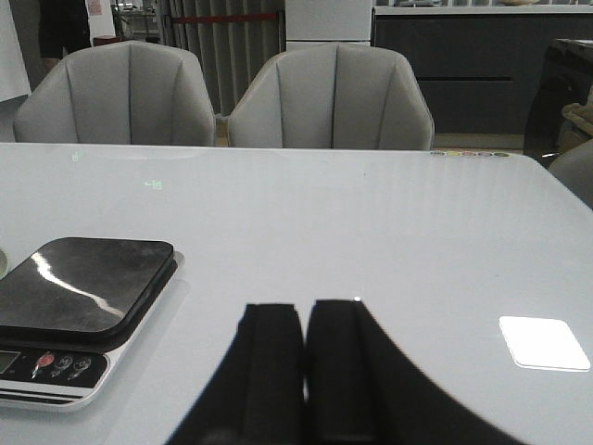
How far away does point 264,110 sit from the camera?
3.663ft

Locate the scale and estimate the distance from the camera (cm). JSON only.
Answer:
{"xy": [79, 288], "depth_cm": 39.7}

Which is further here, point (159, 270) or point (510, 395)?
point (159, 270)

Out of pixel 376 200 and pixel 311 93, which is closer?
pixel 376 200

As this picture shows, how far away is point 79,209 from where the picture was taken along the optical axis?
0.644 m

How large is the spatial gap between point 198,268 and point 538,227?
42.1 centimetres

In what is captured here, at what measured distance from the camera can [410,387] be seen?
3.19 inches

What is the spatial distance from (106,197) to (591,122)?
1408 mm

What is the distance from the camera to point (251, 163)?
81.2 cm

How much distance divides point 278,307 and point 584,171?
2.455 ft

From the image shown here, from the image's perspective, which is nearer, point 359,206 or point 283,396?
point 283,396

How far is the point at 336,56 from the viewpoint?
1144mm

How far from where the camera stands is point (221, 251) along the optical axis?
53.0cm

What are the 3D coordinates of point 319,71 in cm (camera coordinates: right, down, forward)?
(6.4, -34.9, 114.2)

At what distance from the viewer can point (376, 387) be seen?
8.3 cm

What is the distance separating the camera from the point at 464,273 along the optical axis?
0.483 meters

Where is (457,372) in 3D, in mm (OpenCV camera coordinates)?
(128, 125, 359)

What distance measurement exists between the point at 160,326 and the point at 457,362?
25.3 cm
